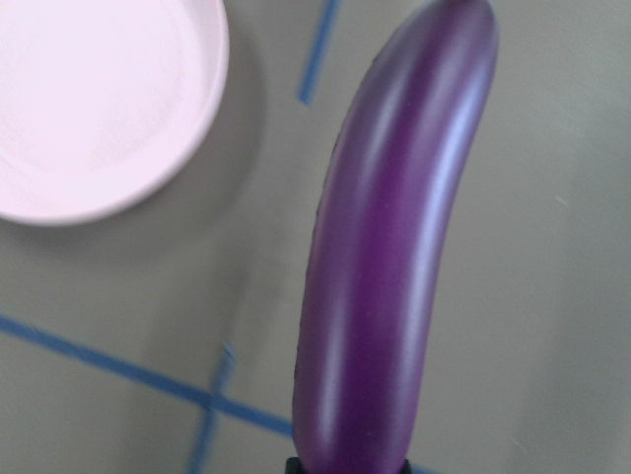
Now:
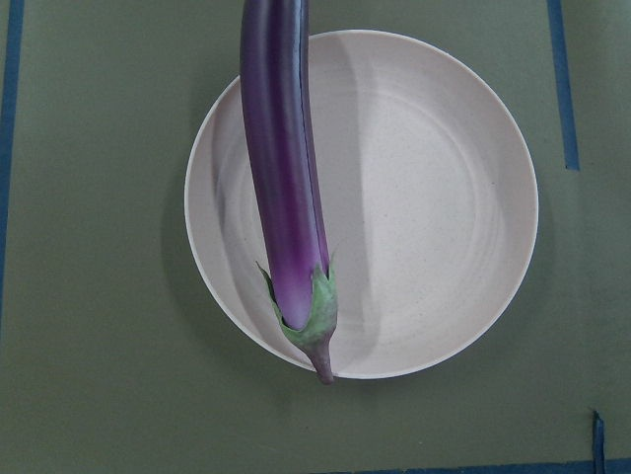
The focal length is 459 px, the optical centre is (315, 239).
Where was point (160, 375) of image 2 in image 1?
out of view
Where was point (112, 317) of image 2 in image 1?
out of view
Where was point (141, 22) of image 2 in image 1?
out of view
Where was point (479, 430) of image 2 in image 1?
[65, 269]
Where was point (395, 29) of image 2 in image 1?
out of view
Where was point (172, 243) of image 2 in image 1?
out of view
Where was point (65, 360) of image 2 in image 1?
out of view
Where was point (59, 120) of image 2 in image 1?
out of view
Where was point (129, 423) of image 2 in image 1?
out of view
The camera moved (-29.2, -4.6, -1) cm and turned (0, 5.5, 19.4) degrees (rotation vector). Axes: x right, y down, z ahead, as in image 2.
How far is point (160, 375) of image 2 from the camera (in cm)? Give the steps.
In image 1: out of view, so can't triangulate
Estimated depth: about 30.3 cm
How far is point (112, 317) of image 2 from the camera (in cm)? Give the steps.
In image 1: out of view, so can't triangulate
Estimated depth: about 30.6 cm
